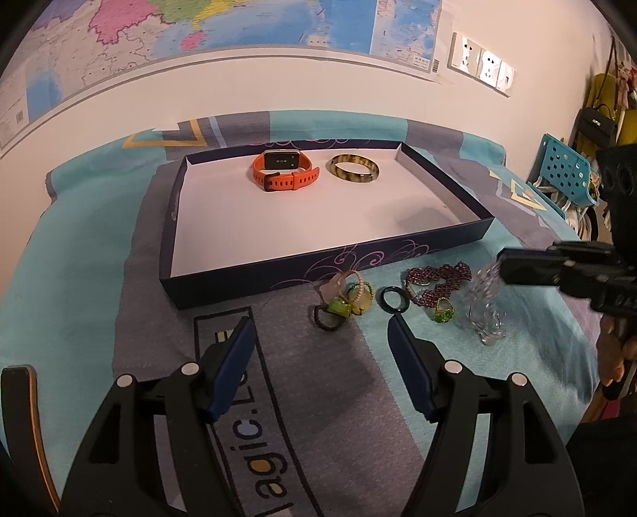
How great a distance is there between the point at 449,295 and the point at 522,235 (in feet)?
0.657

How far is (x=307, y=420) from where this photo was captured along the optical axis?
0.107 metres

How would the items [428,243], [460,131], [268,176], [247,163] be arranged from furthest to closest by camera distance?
[460,131] > [247,163] > [268,176] > [428,243]

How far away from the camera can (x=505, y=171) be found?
0.436m

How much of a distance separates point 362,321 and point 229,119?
331mm

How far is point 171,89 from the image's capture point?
24.8 cm

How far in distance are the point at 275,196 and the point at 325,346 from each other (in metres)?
0.155

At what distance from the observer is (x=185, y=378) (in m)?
0.066

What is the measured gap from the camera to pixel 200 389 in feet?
0.218

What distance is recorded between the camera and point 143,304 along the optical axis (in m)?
0.138

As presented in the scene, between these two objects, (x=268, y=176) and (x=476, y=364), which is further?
(x=268, y=176)

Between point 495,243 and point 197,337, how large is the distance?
0.976 feet

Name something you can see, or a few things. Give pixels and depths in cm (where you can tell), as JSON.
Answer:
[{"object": "blue perforated crate", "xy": [565, 175]}, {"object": "clear crystal bracelet", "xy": [484, 310]}, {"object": "mottled bangle", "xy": [353, 169]}, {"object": "dark green ring", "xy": [394, 300]}, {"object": "orange watch", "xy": [285, 171]}, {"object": "dark blue box", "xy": [279, 275], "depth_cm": 15.0}]

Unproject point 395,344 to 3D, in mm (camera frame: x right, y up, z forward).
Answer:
(34, -40, 103)

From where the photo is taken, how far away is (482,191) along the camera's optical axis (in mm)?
312

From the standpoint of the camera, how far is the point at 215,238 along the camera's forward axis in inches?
7.34

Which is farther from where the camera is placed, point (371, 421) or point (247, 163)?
point (247, 163)

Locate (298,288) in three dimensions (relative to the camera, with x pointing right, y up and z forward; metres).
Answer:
(-0.015, -0.022, 0.166)
